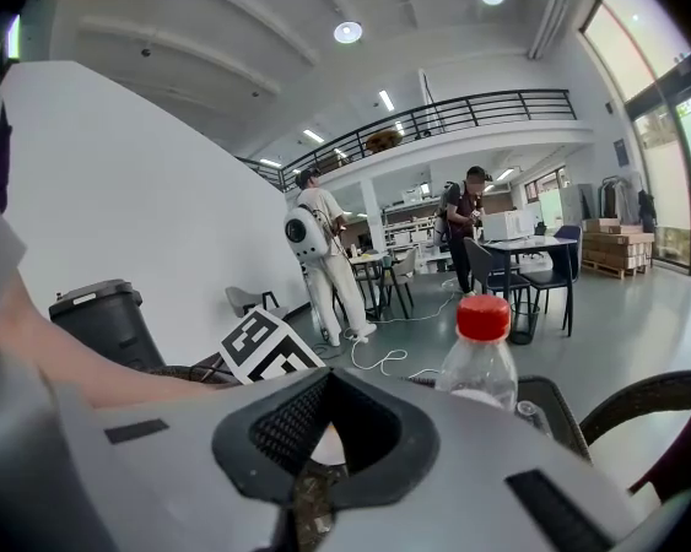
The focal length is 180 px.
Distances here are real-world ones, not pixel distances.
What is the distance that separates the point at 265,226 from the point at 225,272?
0.914 m

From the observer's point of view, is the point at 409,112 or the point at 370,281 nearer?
the point at 370,281

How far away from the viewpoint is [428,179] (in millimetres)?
4569

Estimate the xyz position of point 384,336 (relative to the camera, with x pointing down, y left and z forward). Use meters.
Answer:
(0.594, -0.387, 1.759)

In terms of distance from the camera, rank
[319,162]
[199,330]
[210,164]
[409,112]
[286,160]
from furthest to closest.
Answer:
[286,160] → [319,162] → [409,112] → [210,164] → [199,330]

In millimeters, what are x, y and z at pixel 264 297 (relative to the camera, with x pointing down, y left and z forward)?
(223, 826, 1786)

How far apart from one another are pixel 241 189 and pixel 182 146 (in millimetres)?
862

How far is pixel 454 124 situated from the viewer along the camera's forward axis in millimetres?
2912

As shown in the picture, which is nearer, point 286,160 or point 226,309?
point 226,309

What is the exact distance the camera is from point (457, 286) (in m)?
2.667

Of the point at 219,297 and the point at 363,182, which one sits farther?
the point at 363,182

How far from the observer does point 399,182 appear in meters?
4.530

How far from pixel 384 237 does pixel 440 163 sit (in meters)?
2.017

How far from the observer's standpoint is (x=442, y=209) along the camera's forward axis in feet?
6.893

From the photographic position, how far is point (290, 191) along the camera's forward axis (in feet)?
14.432

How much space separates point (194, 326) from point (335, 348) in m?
1.354

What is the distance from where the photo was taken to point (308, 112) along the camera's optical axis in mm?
3867

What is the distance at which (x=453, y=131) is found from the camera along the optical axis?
2.707 meters

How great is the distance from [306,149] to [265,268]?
5901 millimetres

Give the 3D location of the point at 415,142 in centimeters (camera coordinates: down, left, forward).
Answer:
(-257.3, -139.3, 305.1)

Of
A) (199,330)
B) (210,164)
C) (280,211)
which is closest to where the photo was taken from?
(199,330)

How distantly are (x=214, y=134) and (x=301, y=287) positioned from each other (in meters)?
5.782

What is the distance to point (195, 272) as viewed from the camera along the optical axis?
144.9cm
